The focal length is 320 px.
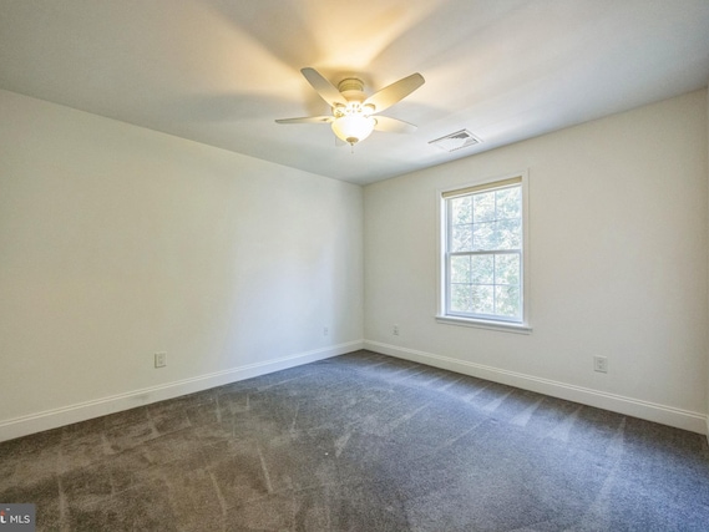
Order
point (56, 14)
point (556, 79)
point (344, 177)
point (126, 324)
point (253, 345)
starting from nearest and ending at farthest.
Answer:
1. point (56, 14)
2. point (556, 79)
3. point (126, 324)
4. point (253, 345)
5. point (344, 177)

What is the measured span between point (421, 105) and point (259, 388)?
2.92 metres

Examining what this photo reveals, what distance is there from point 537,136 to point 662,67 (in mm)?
1024

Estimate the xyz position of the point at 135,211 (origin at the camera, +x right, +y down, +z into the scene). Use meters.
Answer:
(-1.90, -0.47, 2.72)

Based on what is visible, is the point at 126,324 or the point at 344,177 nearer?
the point at 126,324

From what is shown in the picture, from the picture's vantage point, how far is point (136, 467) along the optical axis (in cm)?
186

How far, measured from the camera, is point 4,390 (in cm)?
215

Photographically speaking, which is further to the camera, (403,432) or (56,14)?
(403,432)

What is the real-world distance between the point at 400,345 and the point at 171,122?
3523 mm

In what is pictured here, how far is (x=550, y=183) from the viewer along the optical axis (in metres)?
2.99

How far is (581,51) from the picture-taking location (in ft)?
6.17

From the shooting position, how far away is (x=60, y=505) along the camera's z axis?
1.55 meters

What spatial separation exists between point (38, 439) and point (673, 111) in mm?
5100

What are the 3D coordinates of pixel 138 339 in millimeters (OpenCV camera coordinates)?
(-1877, 640, 2726)

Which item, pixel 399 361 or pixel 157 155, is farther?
pixel 399 361

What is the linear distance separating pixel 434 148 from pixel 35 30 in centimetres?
303

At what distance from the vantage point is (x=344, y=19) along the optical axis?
1.61 meters

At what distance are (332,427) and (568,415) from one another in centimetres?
188

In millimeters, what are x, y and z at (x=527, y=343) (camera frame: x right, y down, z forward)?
(1675, 752, 3138)

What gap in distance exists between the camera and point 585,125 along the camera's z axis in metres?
2.78

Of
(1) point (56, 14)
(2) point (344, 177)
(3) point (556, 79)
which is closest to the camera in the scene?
(1) point (56, 14)

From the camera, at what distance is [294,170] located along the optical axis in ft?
12.8

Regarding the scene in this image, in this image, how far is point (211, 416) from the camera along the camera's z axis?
253 cm
